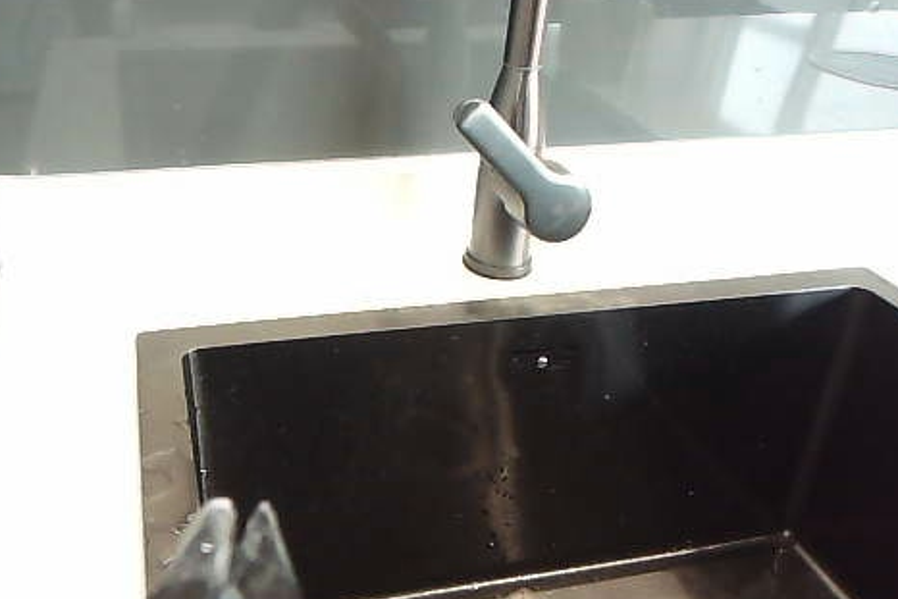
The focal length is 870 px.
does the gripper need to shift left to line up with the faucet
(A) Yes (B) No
(B)
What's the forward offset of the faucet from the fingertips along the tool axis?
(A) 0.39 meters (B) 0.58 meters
(A)
